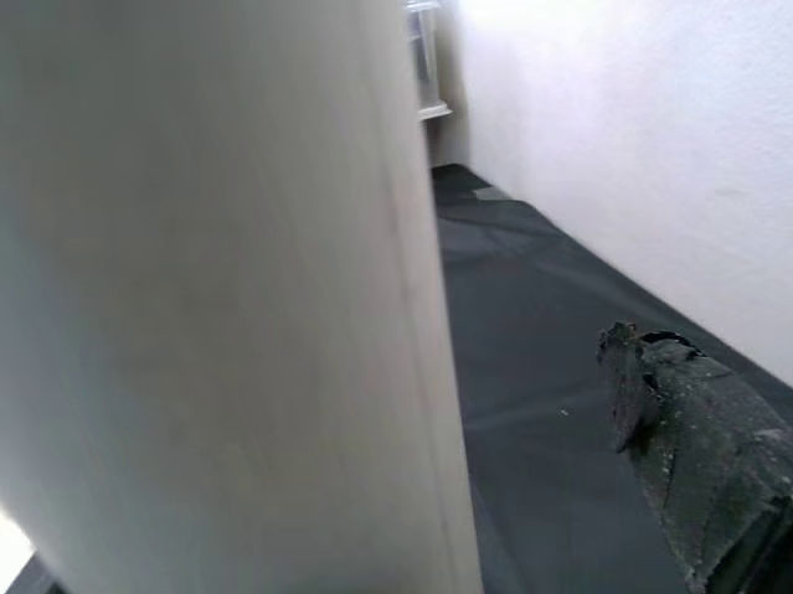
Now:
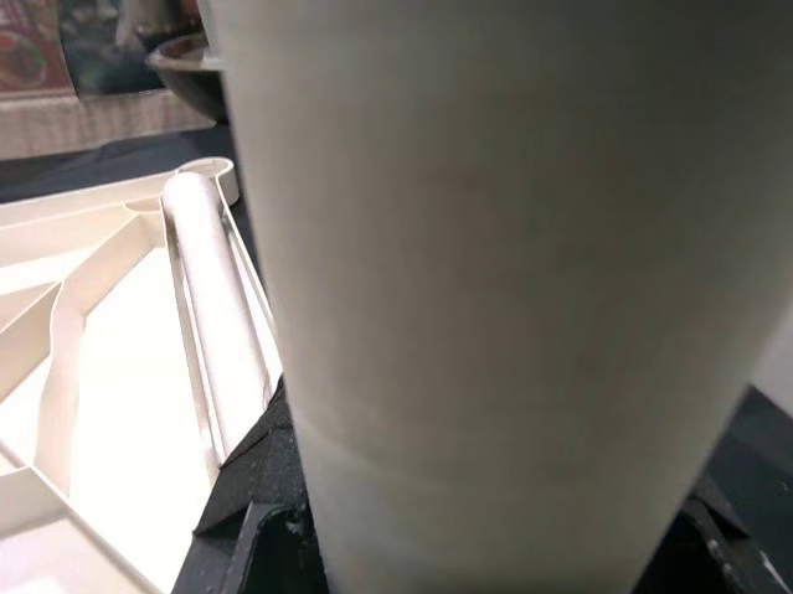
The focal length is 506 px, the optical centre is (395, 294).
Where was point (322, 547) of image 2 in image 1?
out of view
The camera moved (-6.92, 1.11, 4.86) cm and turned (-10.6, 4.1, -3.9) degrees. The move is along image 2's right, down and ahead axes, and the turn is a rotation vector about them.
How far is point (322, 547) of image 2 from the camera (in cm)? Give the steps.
Same point in image 1: out of view, so can't triangulate
Depth by eye: about 6.3 cm
